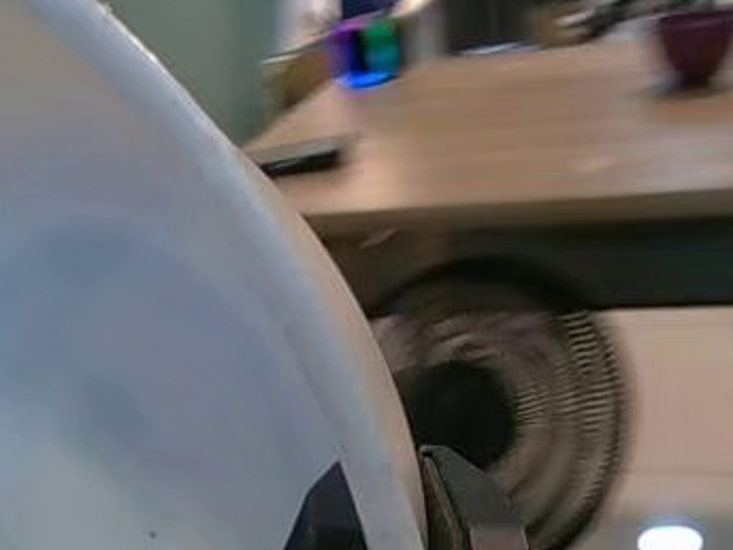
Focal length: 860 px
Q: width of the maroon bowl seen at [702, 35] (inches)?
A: roughly 2.4 in
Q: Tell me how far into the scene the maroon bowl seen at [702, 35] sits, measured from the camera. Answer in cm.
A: The camera is 81.7 cm from the maroon bowl seen at [702, 35].
